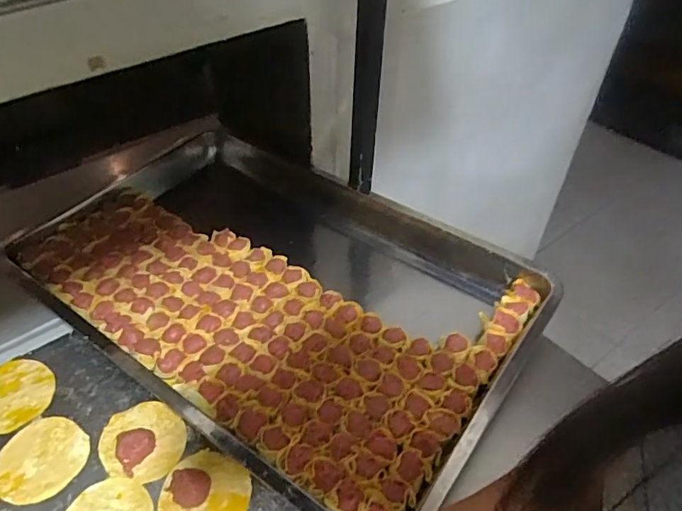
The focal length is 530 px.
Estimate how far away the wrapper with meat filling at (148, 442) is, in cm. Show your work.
Edges: (98, 442), (187, 442)
True size ≈ 8.8 cm
Size in pixels = 187 - 98 = 89 px
Distance = focal length * true size / size in pixels = 530 * 8.8 / 89 = 52.4 cm
